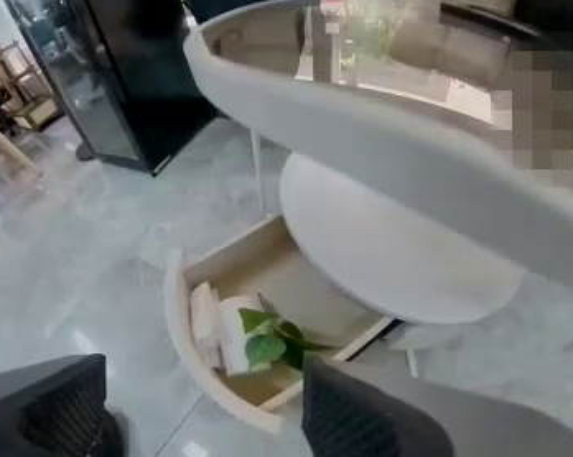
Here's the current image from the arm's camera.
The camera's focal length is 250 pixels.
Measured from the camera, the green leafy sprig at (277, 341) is 13.3 in away.
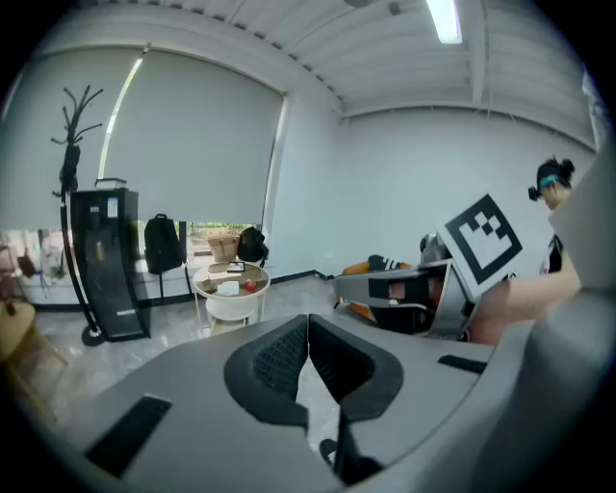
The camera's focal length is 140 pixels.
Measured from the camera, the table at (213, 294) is 34.0 in away.
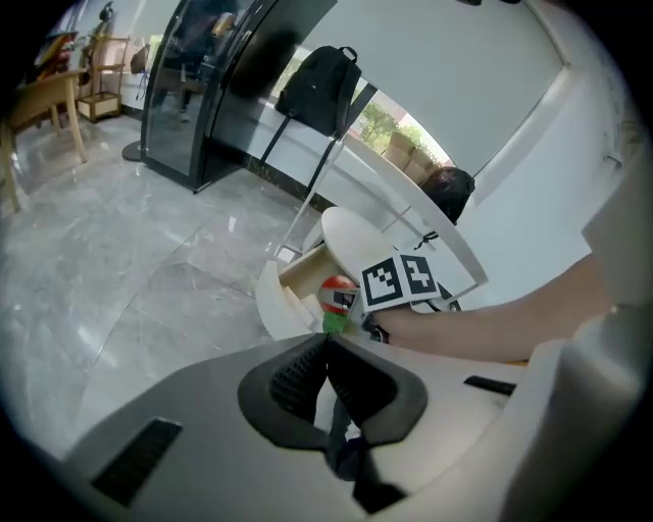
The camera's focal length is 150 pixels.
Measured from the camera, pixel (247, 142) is 28.9 in away.
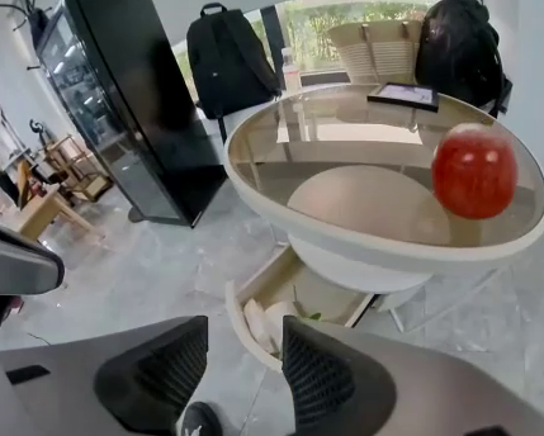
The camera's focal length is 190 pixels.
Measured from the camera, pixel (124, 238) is 40.1 in away.
